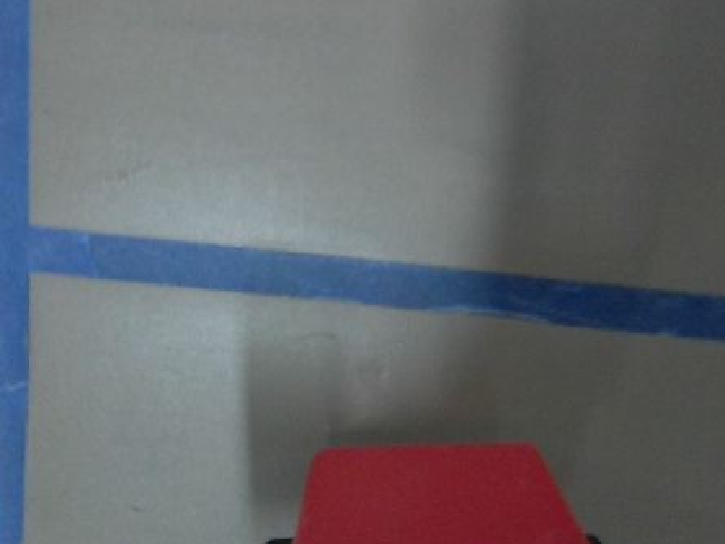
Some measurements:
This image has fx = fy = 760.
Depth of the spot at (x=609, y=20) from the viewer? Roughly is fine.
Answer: About 15 cm.
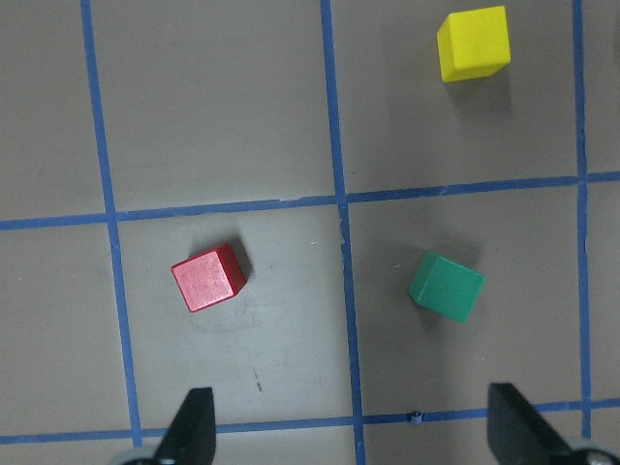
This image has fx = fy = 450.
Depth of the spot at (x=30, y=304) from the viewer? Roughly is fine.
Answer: About 47 cm.
